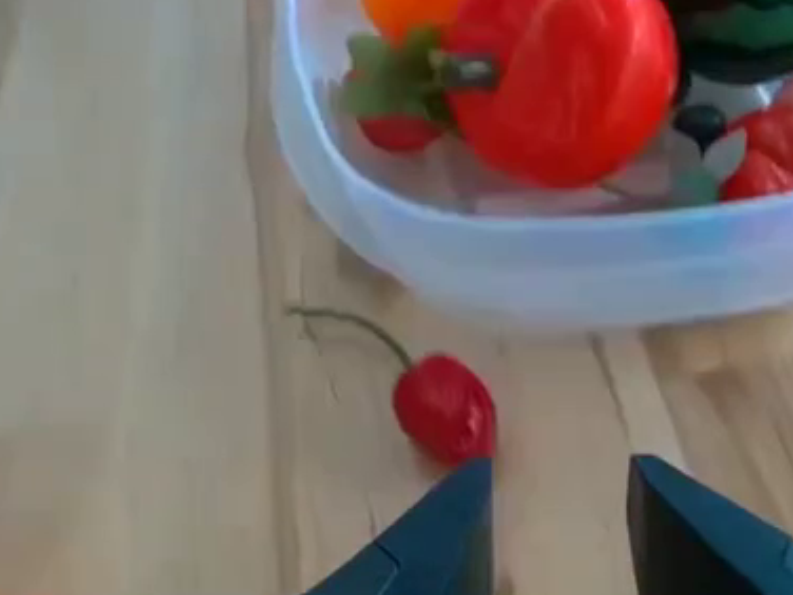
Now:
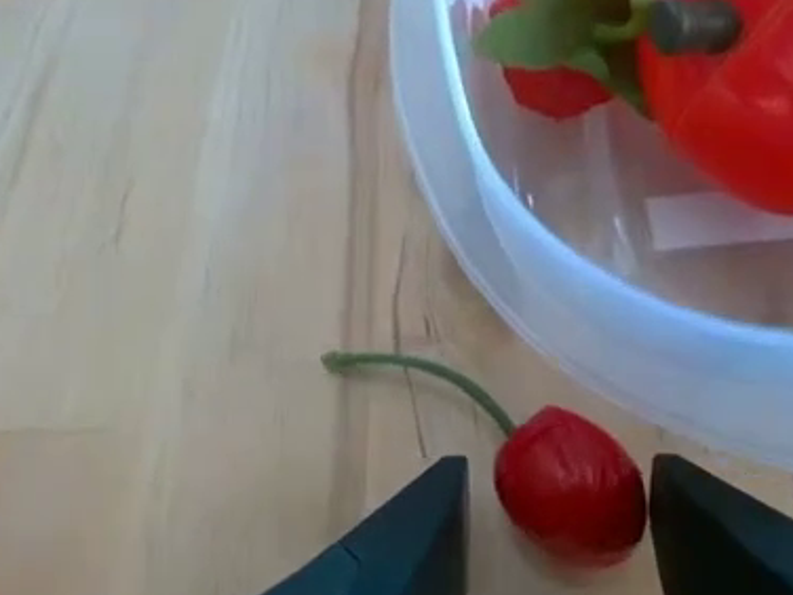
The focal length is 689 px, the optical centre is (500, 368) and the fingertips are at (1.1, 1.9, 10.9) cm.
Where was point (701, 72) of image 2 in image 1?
[486, 102]
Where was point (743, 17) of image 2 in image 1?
[502, 62]
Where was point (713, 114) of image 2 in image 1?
[500, 128]
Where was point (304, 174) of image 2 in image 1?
[221, 222]
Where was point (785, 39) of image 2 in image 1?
[530, 73]
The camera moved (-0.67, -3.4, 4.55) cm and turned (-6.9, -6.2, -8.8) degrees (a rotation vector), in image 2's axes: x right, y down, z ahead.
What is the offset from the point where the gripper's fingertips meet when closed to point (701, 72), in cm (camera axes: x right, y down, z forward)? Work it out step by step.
Match in image 1: (486, 102)
Lens distortion: small
Without the rotation = (486, 102) rotated by (6.9, 6.2, 8.8) degrees = (612, 6)
Disparity in x = 612 - 701 = -89 px
Pixels from centre = 612 - 500 = 112 px
Depth = (focal length * move right - pixels from centre * move ahead) / disparity = (689 * (-0.67) - 112 * 4.55) / (-89) = (-461.63 - 509.6) / (-89) = -971.23 / (-89) = 10.9 cm
Right of the camera = (x - centre x) * depth / focal length = (701 - 500) * 10.9 / 689 = 3.2 cm
Down from the camera = (y - centre y) * depth / focal length = (72 - 368) * 10.9 / 689 = -4.7 cm
Offset = (right, down, depth) - fingertips = (3.2, -4.7, 10.9) - (1.1, 1.9, 10.9) = (2.1, -6.6, 0.0) cm
Between the fingers? no
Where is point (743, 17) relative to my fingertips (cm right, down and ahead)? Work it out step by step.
Match in image 1: (502, 62)
Lens distortion: small
Without the rotation = (502, 62) rotated by (6.9, 6.2, 8.8) degrees = (636, -37)
Disparity in x = 636 - 743 = -107 px
Pixels from centre = 636 - 500 = 136 px
Depth = (focal length * move right - pixels from centre * move ahead) / disparity = (689 * (-0.67) - 136 * 4.55) / (-107) = (-461.63 - 618.8) / (-107) = -1080.43 / (-107) = 10.1 cm
Right of the camera = (x - centre x) * depth / focal length = (743 - 500) * 10.1 / 689 = 3.6 cm
Down from the camera = (y - centre y) * depth / focal length = (17 - 368) * 10.1 / 689 = -5.1 cm
Offset = (right, down, depth) - fingertips = (3.6, -5.1, 10.1) - (1.1, 1.9, 10.9) = (2.5, -7.0, -0.8) cm
Between the fingers? no
